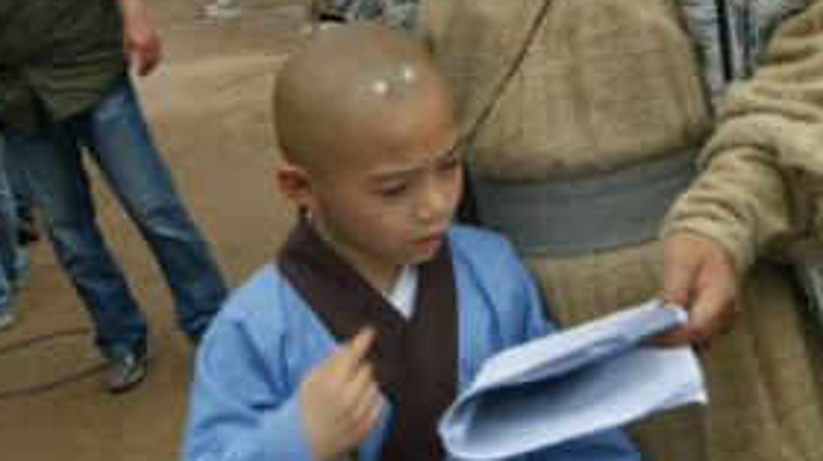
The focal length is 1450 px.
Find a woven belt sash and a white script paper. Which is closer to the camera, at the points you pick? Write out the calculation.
Woven belt sash: pixel (583, 207), depth ≈ 175.5 cm
White script paper: pixel (571, 386), depth ≈ 151.2 cm
Compare the depths: 151.2 < 175.5
Answer: white script paper
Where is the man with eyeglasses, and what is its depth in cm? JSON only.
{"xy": [45, 54], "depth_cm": 359.5}
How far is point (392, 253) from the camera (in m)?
1.72
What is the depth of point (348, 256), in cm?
176.5
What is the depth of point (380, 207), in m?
1.70
